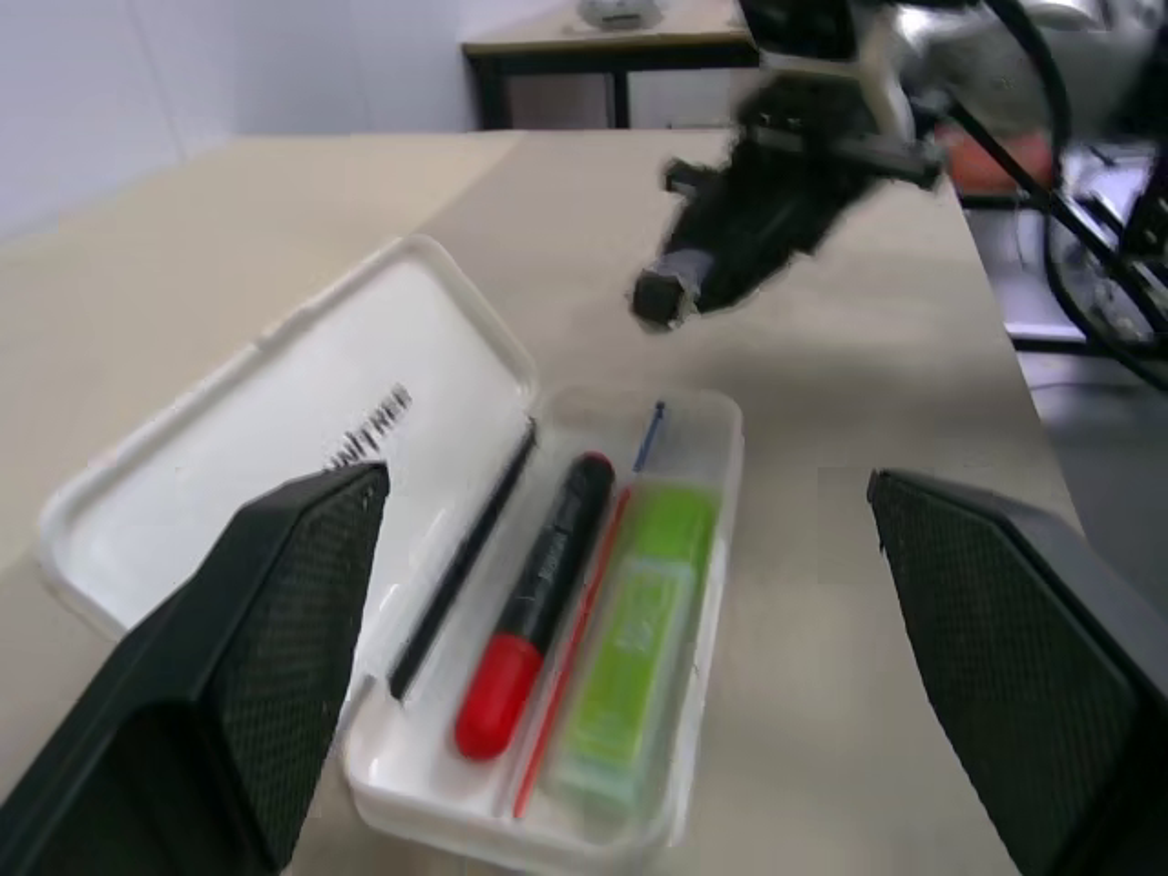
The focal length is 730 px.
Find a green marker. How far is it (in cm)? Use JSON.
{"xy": [617, 710], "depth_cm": 20.2}
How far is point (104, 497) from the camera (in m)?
0.173
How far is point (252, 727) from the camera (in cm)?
6.2
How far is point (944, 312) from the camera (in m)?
0.389
